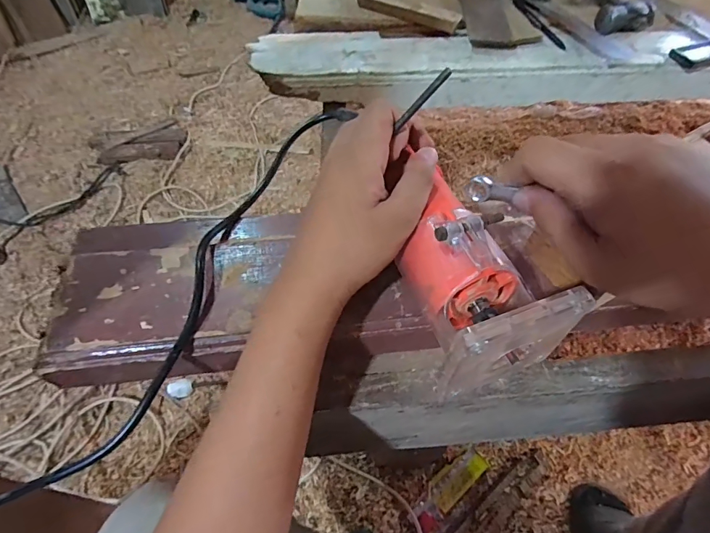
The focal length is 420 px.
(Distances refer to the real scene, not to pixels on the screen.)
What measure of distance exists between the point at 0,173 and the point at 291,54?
1076 mm

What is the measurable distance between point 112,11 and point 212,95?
1.708ft

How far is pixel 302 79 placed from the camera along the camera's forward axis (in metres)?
0.54

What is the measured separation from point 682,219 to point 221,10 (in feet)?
5.91

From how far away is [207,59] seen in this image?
4.929 feet

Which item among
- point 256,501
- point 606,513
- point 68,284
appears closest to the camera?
point 256,501

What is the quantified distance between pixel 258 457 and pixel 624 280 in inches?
9.09

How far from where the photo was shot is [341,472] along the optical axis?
76.5cm

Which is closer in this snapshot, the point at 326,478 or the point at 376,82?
the point at 376,82

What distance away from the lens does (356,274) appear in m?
0.27

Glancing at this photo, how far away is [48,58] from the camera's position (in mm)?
1468

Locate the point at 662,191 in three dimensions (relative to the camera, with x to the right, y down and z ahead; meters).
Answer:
(0.147, -0.036, 0.190)

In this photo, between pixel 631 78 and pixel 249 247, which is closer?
pixel 249 247

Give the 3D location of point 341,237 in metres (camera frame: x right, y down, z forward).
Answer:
(-0.007, -0.017, 0.261)

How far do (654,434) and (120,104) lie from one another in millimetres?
1631

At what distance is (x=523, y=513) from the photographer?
73.6 centimetres

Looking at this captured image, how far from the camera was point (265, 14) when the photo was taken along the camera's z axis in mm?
1597

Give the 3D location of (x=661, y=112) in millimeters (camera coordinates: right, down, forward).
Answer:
(822, -412, 1063)

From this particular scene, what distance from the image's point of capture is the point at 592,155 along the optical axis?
0.659 feet

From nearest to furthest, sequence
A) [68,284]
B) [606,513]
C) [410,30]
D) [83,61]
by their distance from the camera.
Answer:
[68,284] → [410,30] → [606,513] → [83,61]

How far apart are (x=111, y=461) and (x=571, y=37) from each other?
1010mm

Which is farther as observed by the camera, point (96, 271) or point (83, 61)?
point (83, 61)

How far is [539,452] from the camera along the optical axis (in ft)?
2.52
